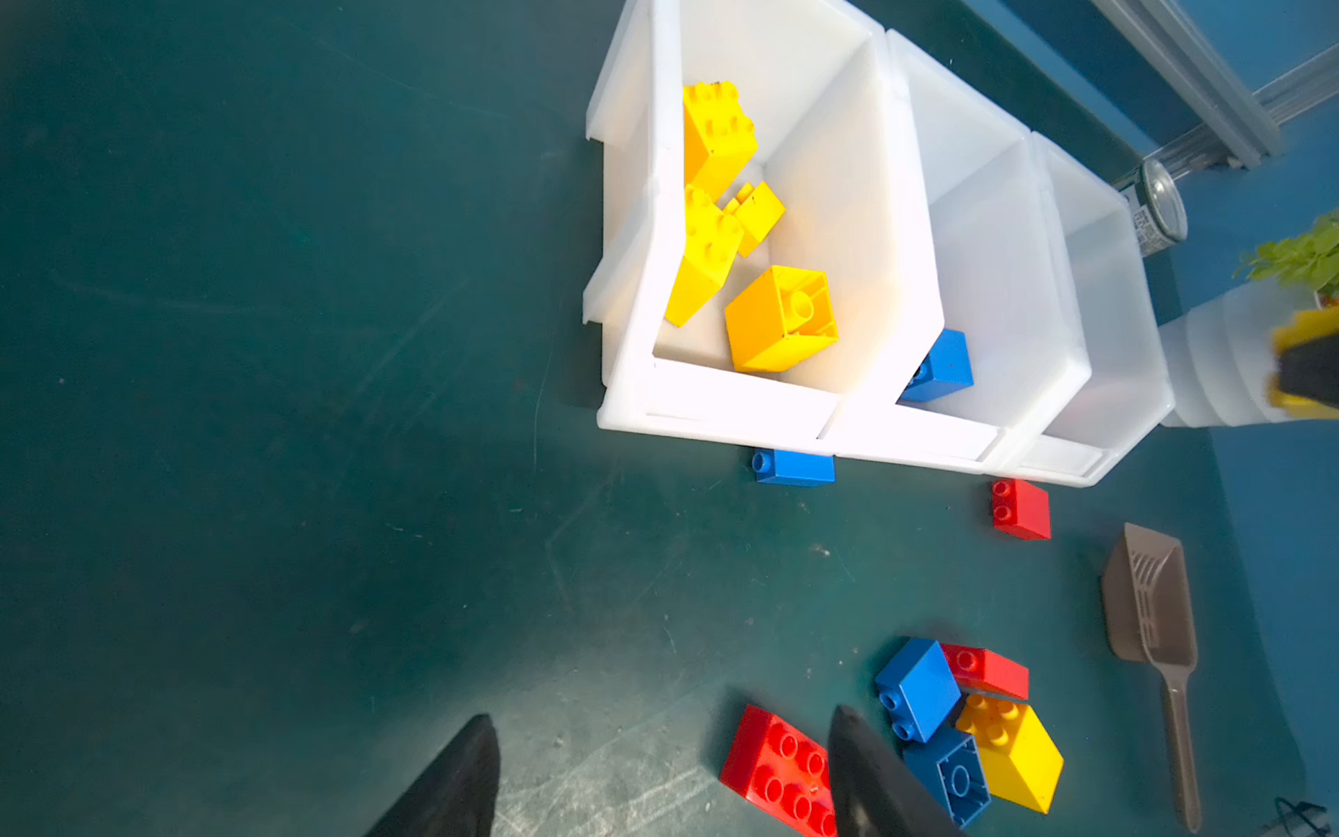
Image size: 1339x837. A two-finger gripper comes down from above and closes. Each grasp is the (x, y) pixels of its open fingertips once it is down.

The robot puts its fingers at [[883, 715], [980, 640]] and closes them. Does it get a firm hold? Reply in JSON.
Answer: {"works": true}

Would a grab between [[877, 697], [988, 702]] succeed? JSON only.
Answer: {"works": false, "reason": "blocked"}

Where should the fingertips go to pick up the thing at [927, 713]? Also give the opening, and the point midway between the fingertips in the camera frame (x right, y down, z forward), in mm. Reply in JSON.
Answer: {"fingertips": [[939, 746], [943, 619]], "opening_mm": 60, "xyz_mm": [150, 116, 253]}

